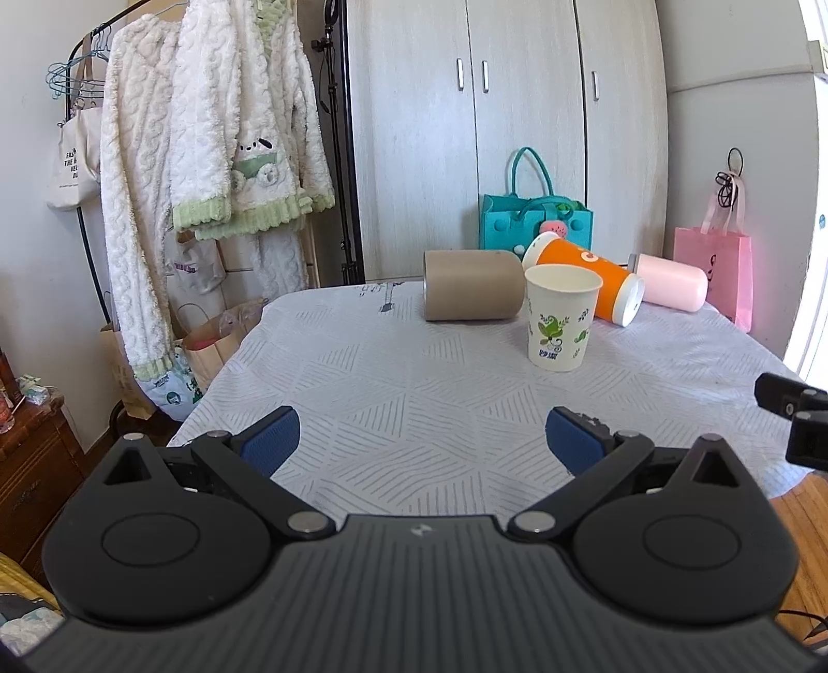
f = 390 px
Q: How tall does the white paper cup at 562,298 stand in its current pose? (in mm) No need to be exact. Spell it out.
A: seventy-eight millimetres
